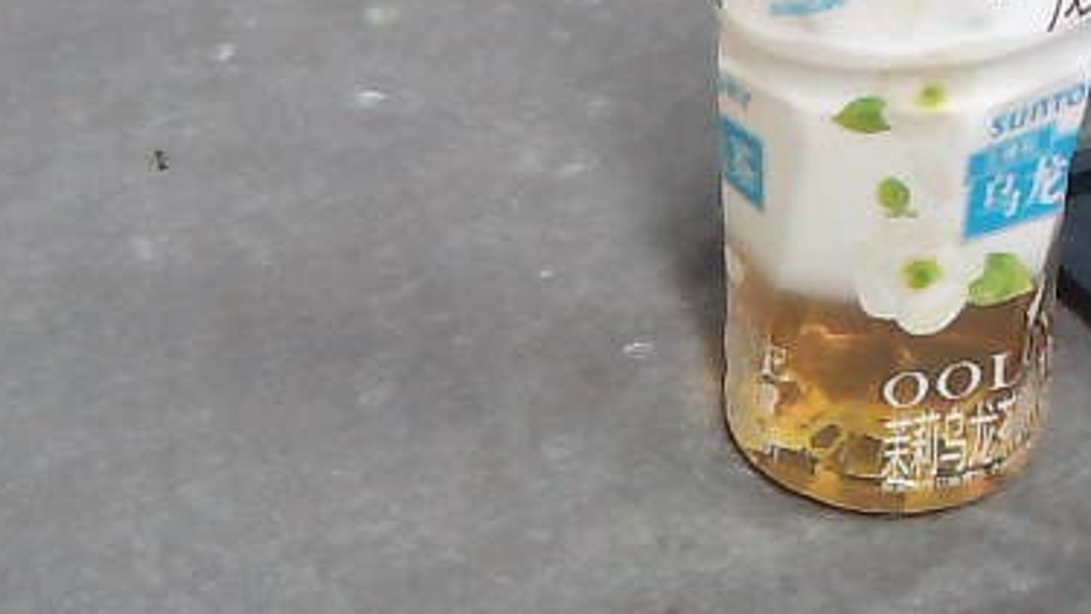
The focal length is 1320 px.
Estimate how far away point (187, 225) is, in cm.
40.7
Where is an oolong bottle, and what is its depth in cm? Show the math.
Location: (917, 65)
Opposite edges: (717, 87), (1089, 87)
Size in pixels = 1089 - 717 = 372 px
Actual size ≈ 5.9 cm
Depth = focal length * actual size / size in pixels = 1320 * 5.9 / 372 = 20.9 cm
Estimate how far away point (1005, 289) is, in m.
0.23
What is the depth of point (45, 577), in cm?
29.6
